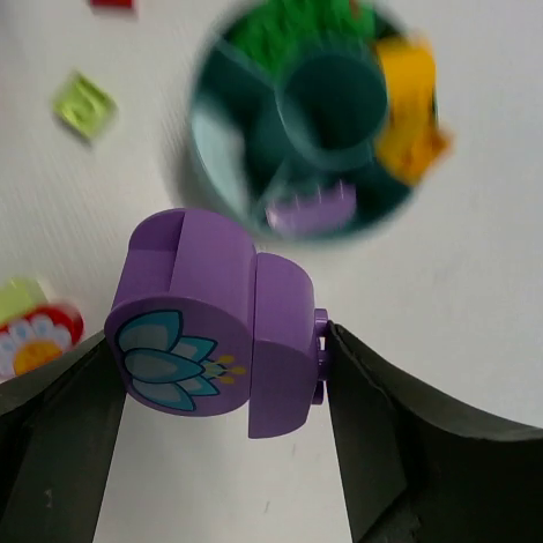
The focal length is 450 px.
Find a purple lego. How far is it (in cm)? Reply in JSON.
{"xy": [209, 328], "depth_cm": 11.0}
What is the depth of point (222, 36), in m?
0.253
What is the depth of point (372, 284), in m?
0.370
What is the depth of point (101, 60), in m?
0.326
